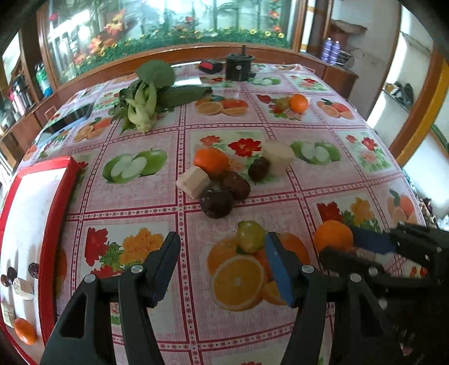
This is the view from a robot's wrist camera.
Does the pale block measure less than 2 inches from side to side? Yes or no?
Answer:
Yes.
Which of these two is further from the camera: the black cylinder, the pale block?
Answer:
The black cylinder.
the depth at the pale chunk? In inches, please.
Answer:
Approximately 6.4 inches.
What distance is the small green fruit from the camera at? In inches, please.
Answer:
Approximately 5.3 inches.
